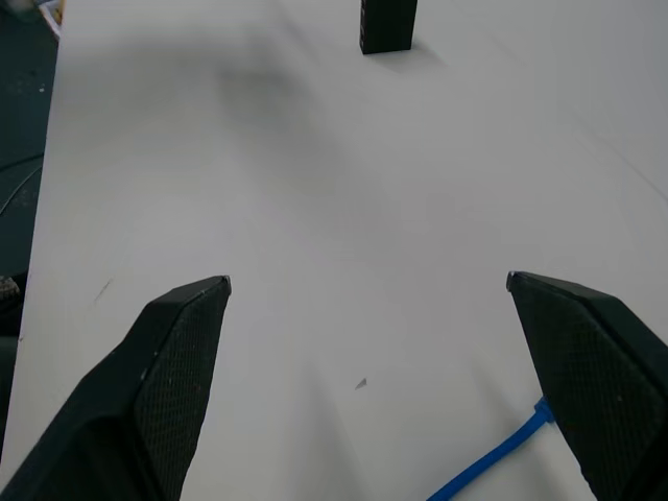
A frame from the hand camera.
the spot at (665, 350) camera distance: 0.064 meters
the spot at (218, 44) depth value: 0.371 meters
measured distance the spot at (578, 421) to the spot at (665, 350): 0.020 meters
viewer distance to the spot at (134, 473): 0.060 meters
